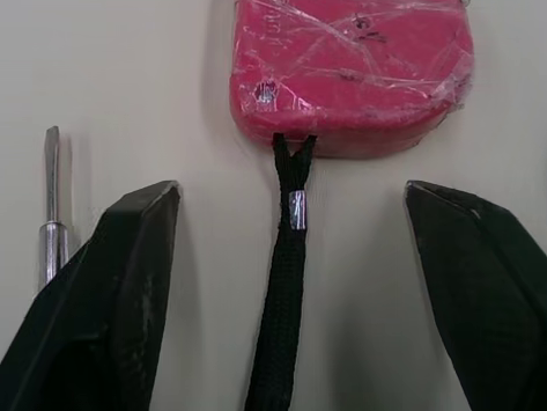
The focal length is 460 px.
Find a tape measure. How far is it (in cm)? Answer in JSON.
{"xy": [346, 35], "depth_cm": 10.4}
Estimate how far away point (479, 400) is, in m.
0.072
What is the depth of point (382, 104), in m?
0.097
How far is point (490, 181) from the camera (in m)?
0.106
